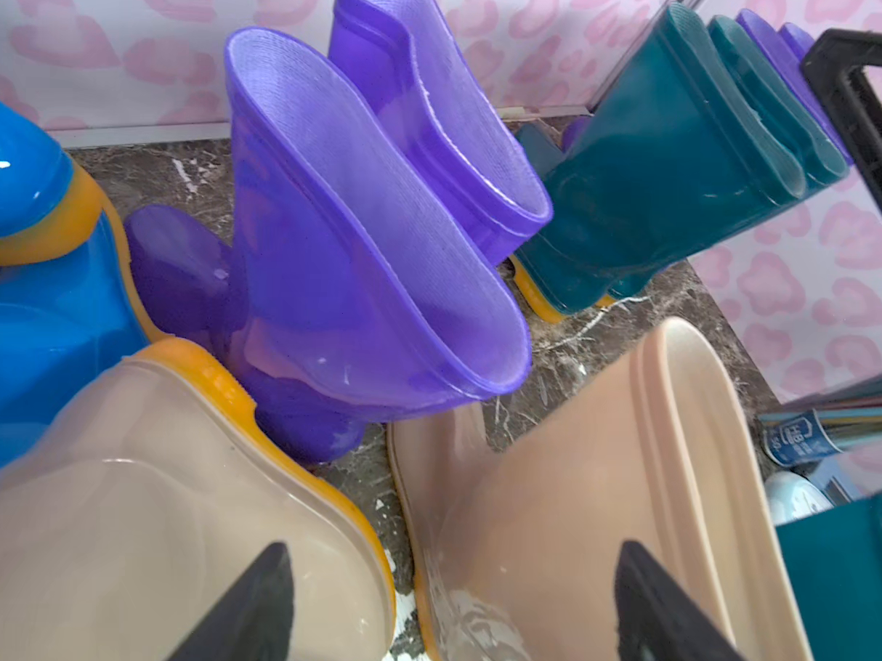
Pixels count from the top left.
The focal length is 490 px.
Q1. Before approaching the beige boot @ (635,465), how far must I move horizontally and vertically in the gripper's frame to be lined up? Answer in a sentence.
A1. Move 76 millimeters right and 63 millimeters down.

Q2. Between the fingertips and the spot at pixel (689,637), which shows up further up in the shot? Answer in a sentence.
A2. The fingertips are further up in the shot.

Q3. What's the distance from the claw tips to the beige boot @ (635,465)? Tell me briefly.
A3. Looks like 131 millimeters.

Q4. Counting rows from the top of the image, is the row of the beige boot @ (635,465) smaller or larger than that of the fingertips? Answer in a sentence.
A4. The row number is smaller for the beige boot @ (635,465).

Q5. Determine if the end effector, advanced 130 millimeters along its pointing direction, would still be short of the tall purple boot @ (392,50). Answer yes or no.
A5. yes

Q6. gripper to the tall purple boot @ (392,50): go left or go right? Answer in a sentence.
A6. It's left for the tall purple boot @ (392,50).

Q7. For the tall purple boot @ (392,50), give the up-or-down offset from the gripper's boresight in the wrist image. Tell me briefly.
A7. Should be 78 millimeters up.

